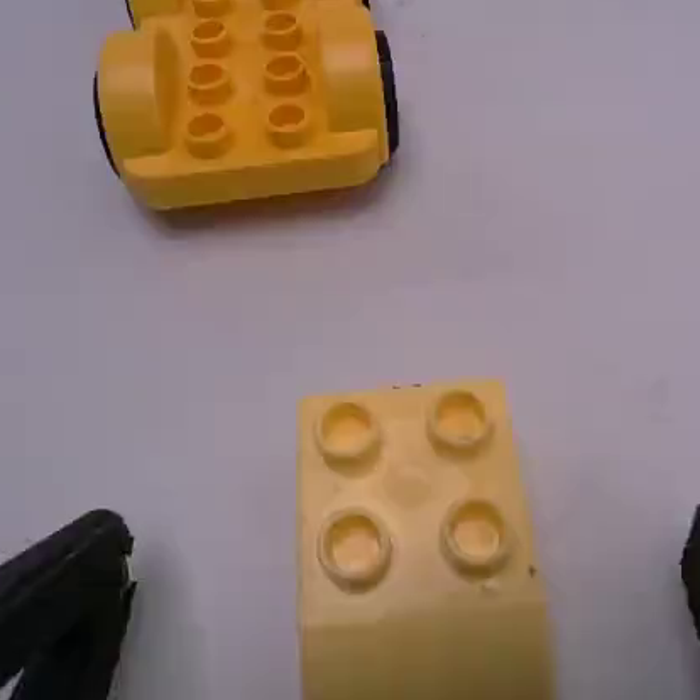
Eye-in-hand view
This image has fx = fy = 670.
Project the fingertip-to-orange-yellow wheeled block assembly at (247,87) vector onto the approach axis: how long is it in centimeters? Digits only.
7.7
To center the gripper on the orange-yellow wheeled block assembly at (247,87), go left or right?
left
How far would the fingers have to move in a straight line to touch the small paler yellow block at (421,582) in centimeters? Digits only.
0.8
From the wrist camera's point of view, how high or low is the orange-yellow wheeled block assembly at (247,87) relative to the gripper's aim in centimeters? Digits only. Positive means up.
+5.2
